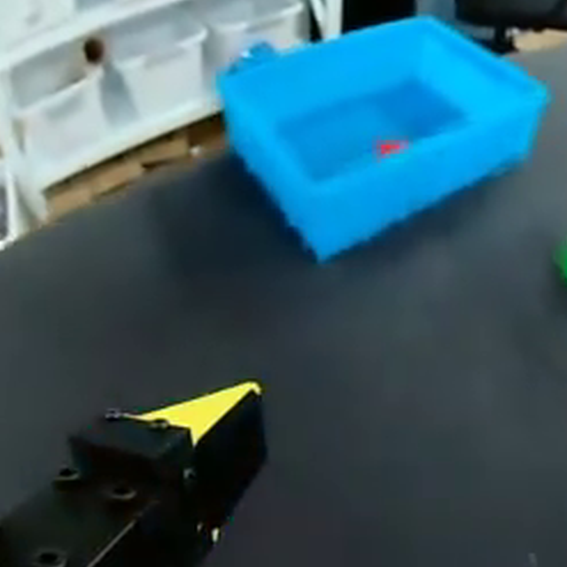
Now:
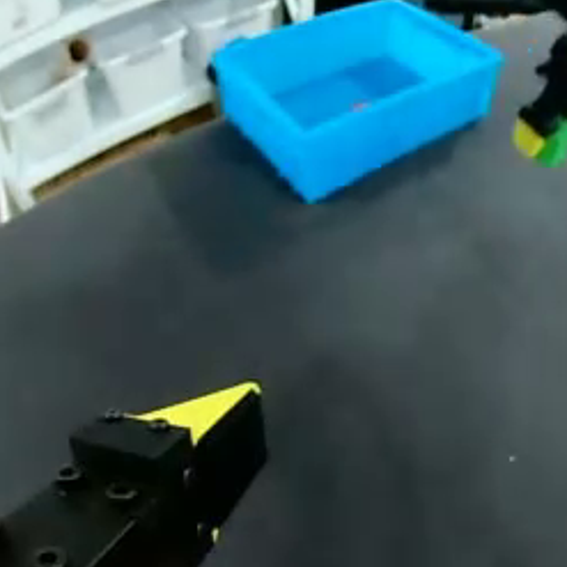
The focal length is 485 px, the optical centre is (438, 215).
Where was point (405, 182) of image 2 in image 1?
[433, 238]
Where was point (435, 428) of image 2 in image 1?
[456, 539]
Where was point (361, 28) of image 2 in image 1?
[389, 51]
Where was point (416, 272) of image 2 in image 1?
[443, 351]
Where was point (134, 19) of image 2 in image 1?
[153, 19]
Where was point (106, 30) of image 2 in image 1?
[123, 30]
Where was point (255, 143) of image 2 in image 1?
[264, 183]
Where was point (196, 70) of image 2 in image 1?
[216, 75]
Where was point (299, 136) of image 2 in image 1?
[311, 189]
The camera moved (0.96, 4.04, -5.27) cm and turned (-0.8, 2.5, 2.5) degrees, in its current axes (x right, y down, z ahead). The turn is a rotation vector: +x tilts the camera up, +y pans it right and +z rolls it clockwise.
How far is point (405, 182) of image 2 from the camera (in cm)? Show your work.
Match in image 1: (433, 238)
Lens distortion: small
Corrected for the turn = (433, 238) rotated by (0.8, -2.5, -2.5) degrees = (413, 232)
Parallax in y = 232 - 182 = 50 px
Pixels from centre = 232 - 215 = 17 px
Depth = (focal length * move down - pixels from centre * move ahead) / parallax = (485 * 4.04 - 17 * (-5.27)) / 50 = (1959.4 - (-89.59)) / 50 = 2048.99 / 50 = 41.0 cm
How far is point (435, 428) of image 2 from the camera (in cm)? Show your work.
Match in image 1: (456, 539)
Lens distortion: too large to triangulate
Depth ≈ 26.9 cm
